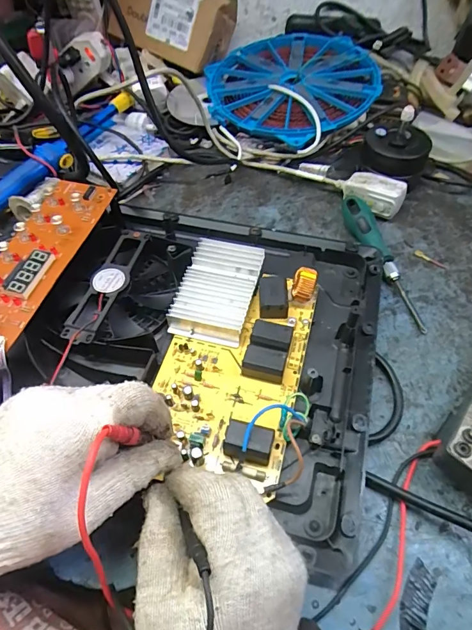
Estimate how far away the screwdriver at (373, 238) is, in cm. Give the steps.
Edge pixels: (352, 195), (422, 333)
Actual size across the line of sight ≈ 16.8 cm
Size in pixels = √((422 − 352)² + (333 − 195)²) = 155 px
Focal length ≈ 400 px
Depth = focal length × actual size / size in pixels = 400 × 16.8 / 155 = 43.4 cm
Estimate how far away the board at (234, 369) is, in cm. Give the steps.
Edge pixels: (260, 247), (218, 473)
Actual size across the line of sight ≈ 20.2 cm
Size in pixels = √((260 − 218)² + (473 − 247)²) = 230 px
Depth = focal length × actual size / size in pixels = 400 × 20.2 / 230 = 35.1 cm
